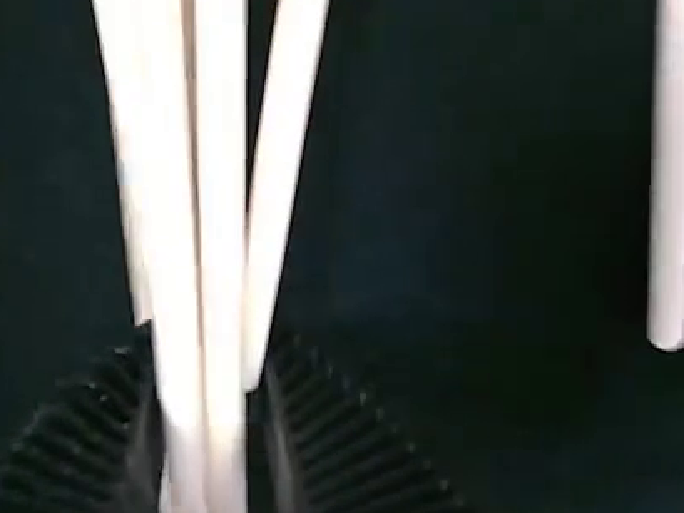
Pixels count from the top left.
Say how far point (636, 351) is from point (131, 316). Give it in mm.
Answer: 91
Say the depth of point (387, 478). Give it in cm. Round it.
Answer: 9
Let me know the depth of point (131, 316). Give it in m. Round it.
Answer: 0.13
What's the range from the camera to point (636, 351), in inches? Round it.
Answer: 6
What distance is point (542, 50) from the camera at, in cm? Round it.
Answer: 12
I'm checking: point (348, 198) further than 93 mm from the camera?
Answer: yes
